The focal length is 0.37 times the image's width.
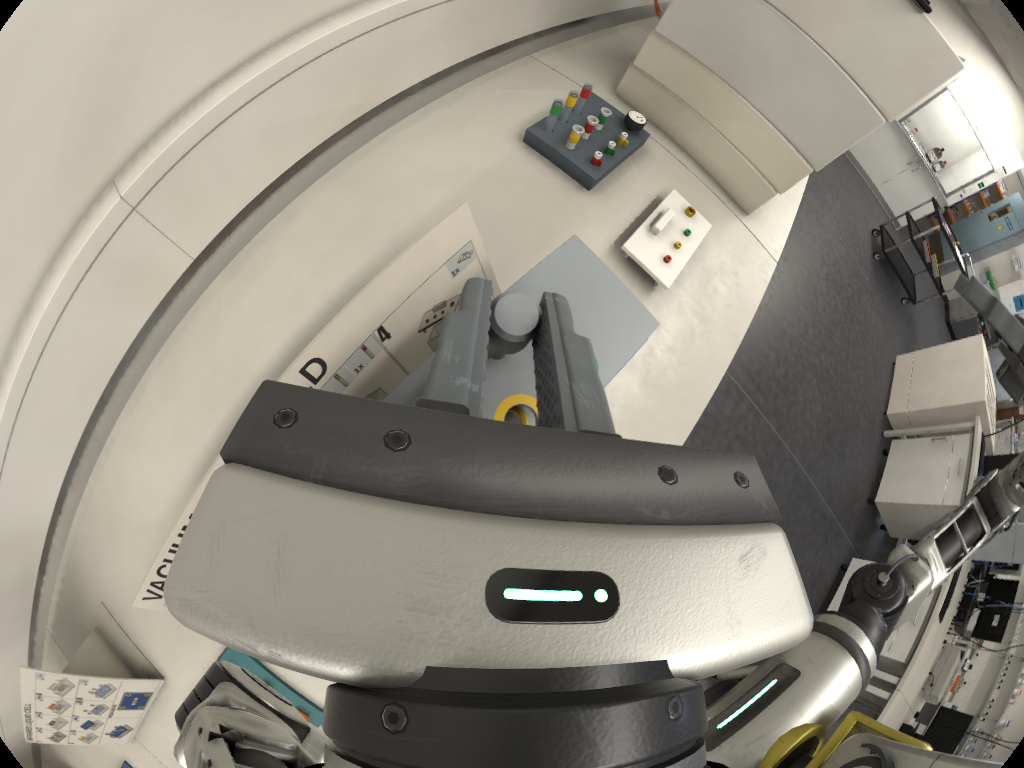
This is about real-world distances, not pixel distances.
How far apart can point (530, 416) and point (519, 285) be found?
82 mm

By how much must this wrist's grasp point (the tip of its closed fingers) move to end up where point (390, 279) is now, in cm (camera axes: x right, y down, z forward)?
(-8.0, -3.7, 8.1)

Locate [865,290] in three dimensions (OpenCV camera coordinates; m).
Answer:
(2.945, -0.779, 2.064)

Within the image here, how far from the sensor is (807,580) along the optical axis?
157.5 centimetres

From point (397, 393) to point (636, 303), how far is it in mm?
141

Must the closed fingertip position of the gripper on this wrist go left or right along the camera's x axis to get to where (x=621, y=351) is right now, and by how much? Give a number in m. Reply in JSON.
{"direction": "right", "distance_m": 0.060}

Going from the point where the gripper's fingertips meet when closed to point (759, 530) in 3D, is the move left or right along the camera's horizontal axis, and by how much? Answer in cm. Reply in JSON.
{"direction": "right", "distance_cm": 4.9}

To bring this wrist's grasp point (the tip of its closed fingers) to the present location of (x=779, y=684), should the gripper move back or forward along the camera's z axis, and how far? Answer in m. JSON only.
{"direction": "forward", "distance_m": 0.055}

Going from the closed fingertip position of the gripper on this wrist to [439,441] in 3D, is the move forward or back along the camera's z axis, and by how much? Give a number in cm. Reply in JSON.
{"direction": "back", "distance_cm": 8.8}

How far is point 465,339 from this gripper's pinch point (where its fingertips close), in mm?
49

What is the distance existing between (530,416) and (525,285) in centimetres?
8.2

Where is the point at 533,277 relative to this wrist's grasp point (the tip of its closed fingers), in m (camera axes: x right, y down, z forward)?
(0.011, -0.026, 0.048)

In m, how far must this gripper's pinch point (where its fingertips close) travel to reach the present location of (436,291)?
0.14

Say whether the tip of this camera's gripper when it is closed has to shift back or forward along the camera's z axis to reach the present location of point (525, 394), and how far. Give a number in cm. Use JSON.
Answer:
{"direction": "forward", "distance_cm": 3.8}

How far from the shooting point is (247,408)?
5.6 cm

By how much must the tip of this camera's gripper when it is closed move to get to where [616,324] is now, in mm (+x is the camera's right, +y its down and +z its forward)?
(58, -2, 52)

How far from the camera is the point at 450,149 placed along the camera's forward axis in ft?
1.76

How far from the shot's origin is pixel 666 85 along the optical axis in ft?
1.74

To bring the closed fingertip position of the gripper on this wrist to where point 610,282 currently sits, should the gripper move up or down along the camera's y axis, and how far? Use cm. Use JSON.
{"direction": "up", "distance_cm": 2.7}

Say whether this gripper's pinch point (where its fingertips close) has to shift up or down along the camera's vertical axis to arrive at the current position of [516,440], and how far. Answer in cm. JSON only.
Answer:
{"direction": "down", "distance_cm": 4.1}
